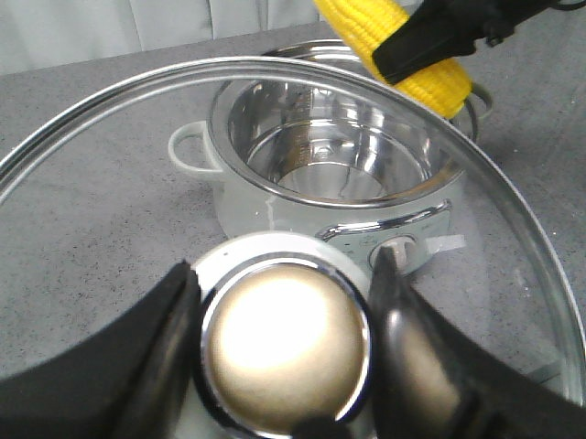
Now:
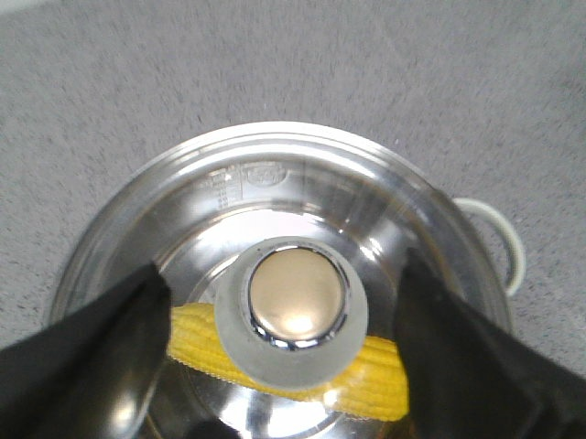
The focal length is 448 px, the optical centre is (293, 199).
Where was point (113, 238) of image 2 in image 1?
[243, 83]
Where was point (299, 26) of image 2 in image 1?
hidden
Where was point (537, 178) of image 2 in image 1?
[526, 129]
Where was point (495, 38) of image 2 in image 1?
[490, 59]
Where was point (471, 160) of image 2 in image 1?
hidden
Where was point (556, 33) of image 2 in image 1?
[536, 55]
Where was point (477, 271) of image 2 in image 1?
hidden
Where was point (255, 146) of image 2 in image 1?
[323, 52]
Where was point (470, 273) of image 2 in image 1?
hidden
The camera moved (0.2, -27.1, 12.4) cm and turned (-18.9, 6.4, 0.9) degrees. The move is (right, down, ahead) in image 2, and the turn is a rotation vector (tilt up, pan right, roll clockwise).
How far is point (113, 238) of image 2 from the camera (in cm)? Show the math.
In image 1: (243, 83)
Lens distortion: small
With the camera's turn undone = (243, 83) rotated by (18.9, -6.4, -0.9) degrees = (175, -100)
Parallax in y = -100 - 238 = -338 px
Pixels from centre = -100 - 199 = -299 px
Depth = (focal length · move down - pixels from centre · move ahead) / parallax = (448 · (-27.1) - (-299) · 12.4) / (-338) = (-12140.8 - (-3707.6)) / (-338) = -8433.2 / (-338) = 25.0 cm
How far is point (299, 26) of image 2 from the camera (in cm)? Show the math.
In image 1: hidden, so can't triangulate
Depth by eye ≈ 49.3 cm
